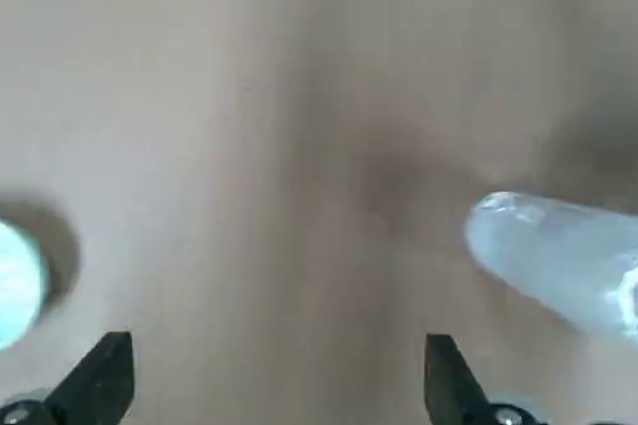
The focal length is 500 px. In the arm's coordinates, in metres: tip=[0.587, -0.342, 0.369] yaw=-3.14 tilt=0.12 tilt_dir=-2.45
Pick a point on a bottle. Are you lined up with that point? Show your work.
Bottle: at (611, 272)
Going straight down, the gripper lands at: (274, 210)
Gap right in the image: about 0.202 m
Gap up in the image: about -0.012 m
Image right, in the arm's axes = (cos(yaw), sin(yaw)) = (cos(-3.14), sin(-3.14)) = (-1.000, -0.002)
Image up, in the arm's axes = (-sin(yaw), cos(yaw)) = (0.002, -1.000)
Move = gap right * image right + gap up * image up = 0.202 * (-1.000, -0.002) + (-0.012) * (0.002, -1.000) = (-0.202, 0.012) m
New position = tip + move = (0.587, -0.342) + (-0.202, 0.012) = (0.385, -0.330) m
Distance to move = sqrt((-0.202)^2 + 0.012^2) = 0.202 m
Lined up (within 0.02 m)? 0.202 >= 0.02, so no
